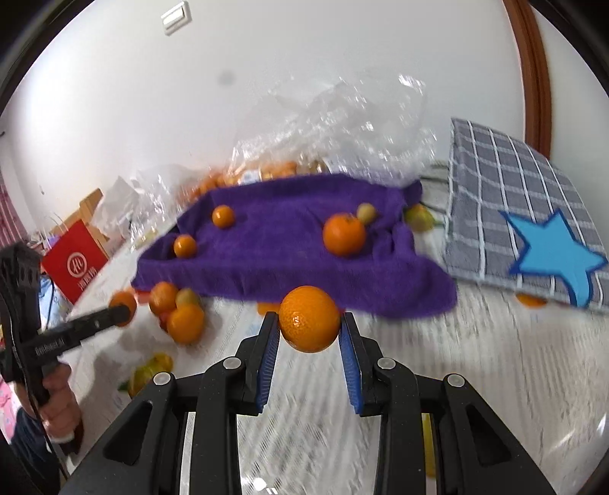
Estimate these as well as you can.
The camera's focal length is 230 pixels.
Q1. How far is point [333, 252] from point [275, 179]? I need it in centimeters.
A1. Estimated: 19.9cm.

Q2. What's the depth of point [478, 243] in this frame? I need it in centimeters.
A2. Approximately 18.0cm.

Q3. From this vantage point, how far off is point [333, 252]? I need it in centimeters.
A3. I'd estimate 22.8cm.

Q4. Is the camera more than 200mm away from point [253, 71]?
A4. yes

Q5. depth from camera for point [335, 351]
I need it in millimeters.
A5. I'd say 164mm.

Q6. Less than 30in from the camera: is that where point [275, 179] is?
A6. yes

